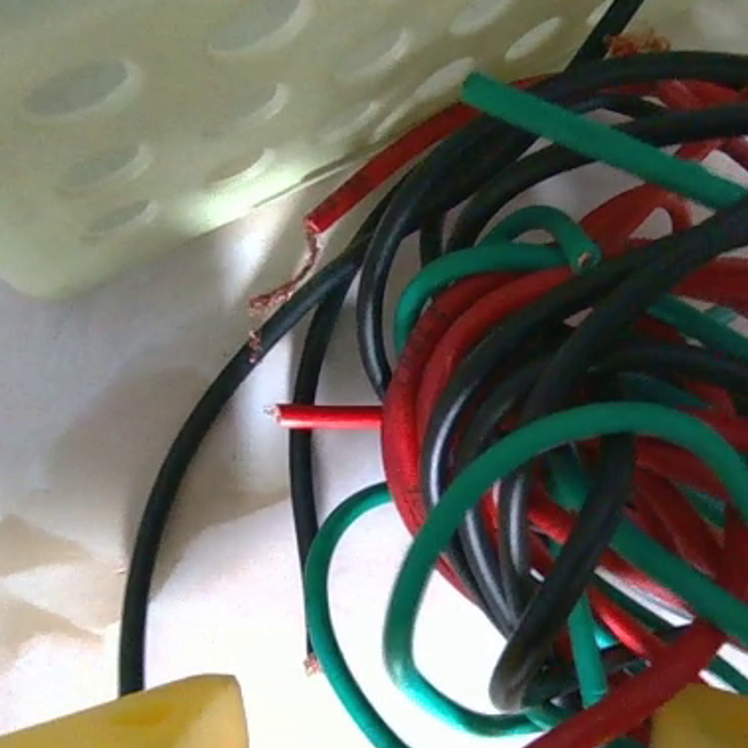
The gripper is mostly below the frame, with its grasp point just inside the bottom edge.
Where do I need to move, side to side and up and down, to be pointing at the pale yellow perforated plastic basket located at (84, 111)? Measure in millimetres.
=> Left: 29 mm, then up: 68 mm.
